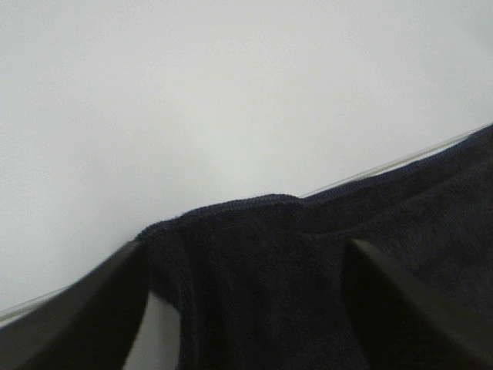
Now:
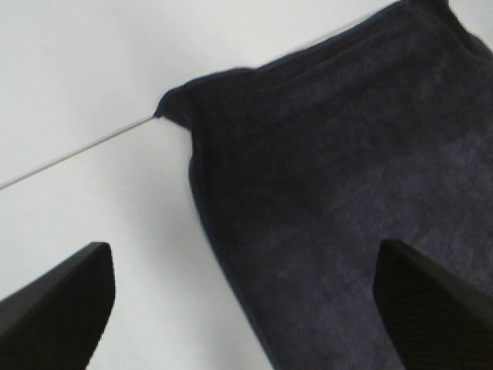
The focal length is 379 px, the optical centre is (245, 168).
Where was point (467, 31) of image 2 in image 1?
out of view
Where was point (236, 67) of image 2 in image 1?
[269, 194]
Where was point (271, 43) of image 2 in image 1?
[324, 164]
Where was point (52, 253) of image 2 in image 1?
out of view
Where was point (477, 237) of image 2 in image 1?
out of view
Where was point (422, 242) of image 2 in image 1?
out of view
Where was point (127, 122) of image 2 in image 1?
[56, 284]
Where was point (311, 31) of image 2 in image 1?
[383, 153]
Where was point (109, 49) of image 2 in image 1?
[58, 153]
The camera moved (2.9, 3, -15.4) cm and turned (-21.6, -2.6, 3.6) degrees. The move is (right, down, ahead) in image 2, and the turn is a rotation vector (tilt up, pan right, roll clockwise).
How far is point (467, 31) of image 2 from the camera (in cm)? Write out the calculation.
Same point in image 1: out of view, so can't triangulate
Estimated depth ≈ 37.6 cm
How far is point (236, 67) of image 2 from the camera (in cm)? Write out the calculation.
Same point in image 1: (269, 194)
Lens distortion: small
Corrected for the turn = (269, 194) rotated by (21.6, 2.6, -3.6) degrees = (285, 45)
Shift in x = 285 - 236 = 49 px
Pixels from centre = 285 - 245 = 40 px
Depth = (focal length × move right - pixels from centre × move ahead) / shift = (379 × 2.9 - 40 × (-15.4)) / 49 = (1099.1 - (-616)) / 49 = 1715.1 / 49 = 35.0 cm
